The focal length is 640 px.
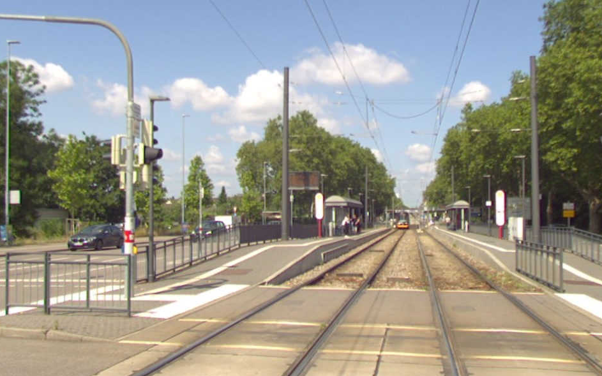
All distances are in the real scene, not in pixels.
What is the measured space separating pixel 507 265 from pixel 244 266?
8.68 meters

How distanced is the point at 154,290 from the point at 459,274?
10809mm

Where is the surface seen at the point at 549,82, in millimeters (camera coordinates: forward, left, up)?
(50755, -19326, 8011)

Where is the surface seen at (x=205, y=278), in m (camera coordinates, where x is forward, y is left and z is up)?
(16.61, 2.53, -2.32)

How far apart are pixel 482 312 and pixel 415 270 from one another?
11206 mm

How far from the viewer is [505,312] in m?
10.6

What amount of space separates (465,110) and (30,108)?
4521cm

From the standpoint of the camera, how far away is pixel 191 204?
7094cm

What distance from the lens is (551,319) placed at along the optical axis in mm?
9910

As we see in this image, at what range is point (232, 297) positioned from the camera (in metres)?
12.5

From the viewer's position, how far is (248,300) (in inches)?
472

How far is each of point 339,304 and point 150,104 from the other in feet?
24.5

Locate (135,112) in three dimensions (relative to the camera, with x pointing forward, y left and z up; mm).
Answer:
(12567, 3293, 1468)

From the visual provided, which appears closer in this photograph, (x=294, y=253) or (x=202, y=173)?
(x=294, y=253)

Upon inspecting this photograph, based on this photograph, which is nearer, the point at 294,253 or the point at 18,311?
the point at 18,311

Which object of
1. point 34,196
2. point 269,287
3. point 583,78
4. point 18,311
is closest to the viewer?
point 18,311

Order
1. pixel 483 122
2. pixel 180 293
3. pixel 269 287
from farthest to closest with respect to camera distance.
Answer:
pixel 483 122 > pixel 269 287 > pixel 180 293

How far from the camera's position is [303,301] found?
39.1 ft

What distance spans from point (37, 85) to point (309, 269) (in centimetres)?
4557

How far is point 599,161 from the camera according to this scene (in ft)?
180

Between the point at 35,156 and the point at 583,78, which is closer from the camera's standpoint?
the point at 583,78

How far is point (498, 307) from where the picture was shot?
11468 millimetres

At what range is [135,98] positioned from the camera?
1252 cm
